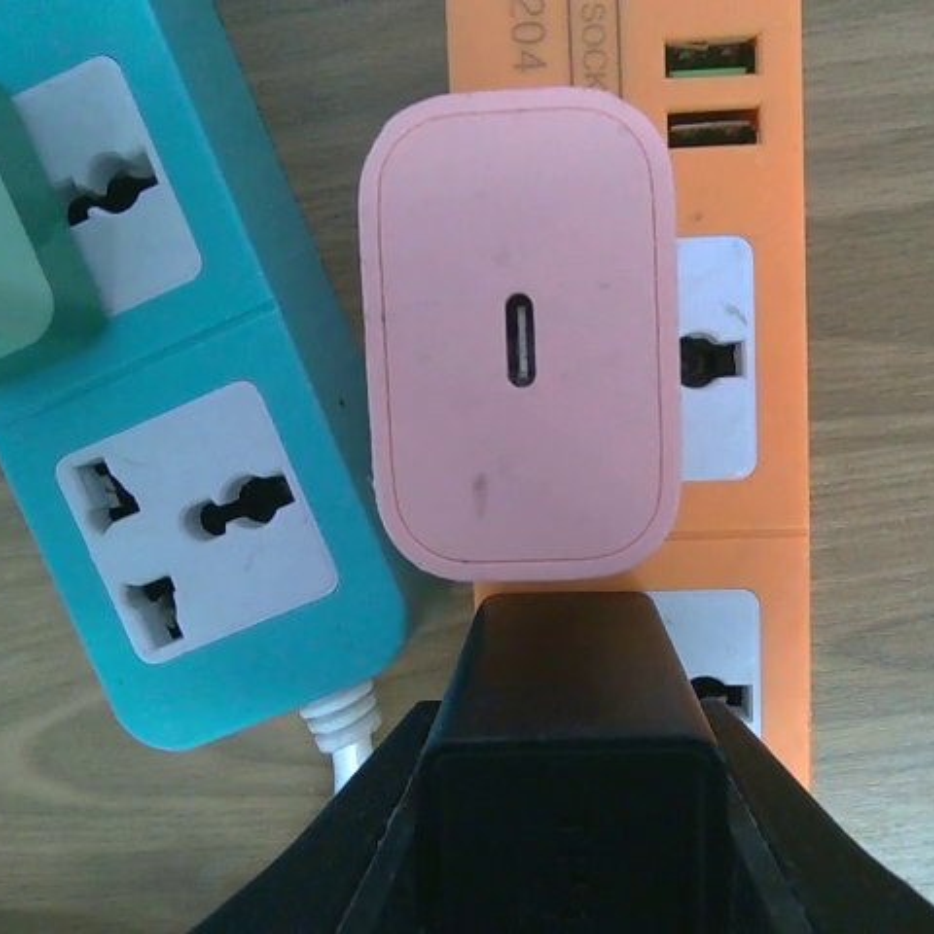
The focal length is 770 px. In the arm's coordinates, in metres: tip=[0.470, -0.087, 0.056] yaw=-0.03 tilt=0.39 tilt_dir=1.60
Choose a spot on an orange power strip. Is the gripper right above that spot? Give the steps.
Orange power strip: at (709, 69)
Spot straight below the gripper: (571, 748)
Offset right in the image ≈ 0.020 m
Offset up in the image ≈ 0.090 m
Image right, in the arm's axes = (cos(yaw), sin(yaw)) = (cos(-0.03), sin(-0.03)) = (1.000, -0.030)
Image up, in the arm's axes = (-sin(yaw), cos(yaw)) = (0.030, 1.000)
Move = offset right · image right + offset up · image up = 0.020 · (1.000, -0.030) + 0.090 · (0.030, 1.000) = (0.023, 0.089) m
Goal = tip + move = (0.470, -0.087) + (0.023, 0.089) = (0.493, 0.002) m
Length of the move = √(0.023² + 0.089²) = 0.092 m
Lined up (within 0.02 m)? 0.092 ≥ 0.02, so no
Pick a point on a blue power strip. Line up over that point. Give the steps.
Blue power strip: at (253, 322)
Spot straight below the gripper: (571, 748)
Offset right in the image ≈ -0.045 m
Offset up in the image ≈ 0.056 m
Image right, in the arm's axes = (cos(yaw), sin(yaw)) = (cos(-0.03), sin(-0.03)) = (1.000, -0.030)
Image up, in the arm's axes = (-sin(yaw), cos(yaw)) = (0.030, 1.000)
Move = offset right · image right + offset up · image up = -0.045 · (1.000, -0.030) + 0.056 · (0.030, 1.000) = (-0.043, 0.057) m
Goal = tip + move = (0.470, -0.087) + (-0.043, 0.057) = (0.427, -0.030) m
Length of the move = √((-0.043)² + 0.057²) = 0.071 m
Lined up before the move (within 0.02 m)? 0.071 ≥ 0.02, so no
